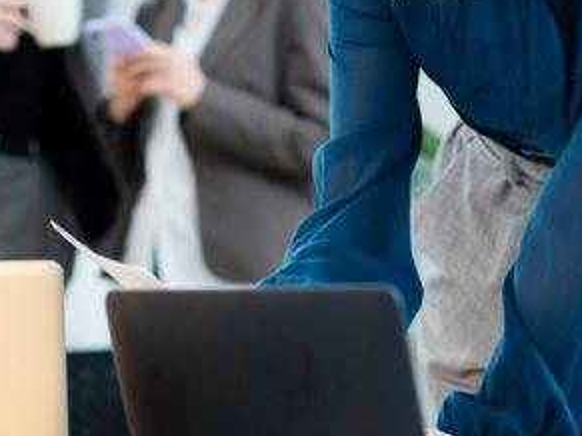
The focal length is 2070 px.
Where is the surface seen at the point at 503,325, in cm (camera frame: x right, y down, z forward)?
(21, 11, 206)

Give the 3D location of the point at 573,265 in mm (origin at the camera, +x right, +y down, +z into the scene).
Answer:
(257, 43, 1883)

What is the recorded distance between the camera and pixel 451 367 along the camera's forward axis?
88.9 inches

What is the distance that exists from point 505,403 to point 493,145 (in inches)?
16.1

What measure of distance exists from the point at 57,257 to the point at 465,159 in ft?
9.30

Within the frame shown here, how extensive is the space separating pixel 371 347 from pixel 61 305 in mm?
885

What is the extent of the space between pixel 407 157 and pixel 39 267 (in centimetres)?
37

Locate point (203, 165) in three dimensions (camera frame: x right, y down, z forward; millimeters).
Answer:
(-188, -114, 4475)

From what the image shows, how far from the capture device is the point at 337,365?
110 centimetres

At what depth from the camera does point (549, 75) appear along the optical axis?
2034mm

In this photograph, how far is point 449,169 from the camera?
228 cm

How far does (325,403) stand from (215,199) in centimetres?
336

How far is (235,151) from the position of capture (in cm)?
440

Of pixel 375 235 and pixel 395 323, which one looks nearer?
pixel 395 323

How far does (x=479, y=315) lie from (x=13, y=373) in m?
0.55

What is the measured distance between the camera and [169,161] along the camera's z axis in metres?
4.56

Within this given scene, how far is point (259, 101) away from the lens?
4.38 m

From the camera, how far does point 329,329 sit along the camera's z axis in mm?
1097

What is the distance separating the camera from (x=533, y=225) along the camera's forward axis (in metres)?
1.92

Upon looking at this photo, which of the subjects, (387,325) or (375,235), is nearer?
(387,325)
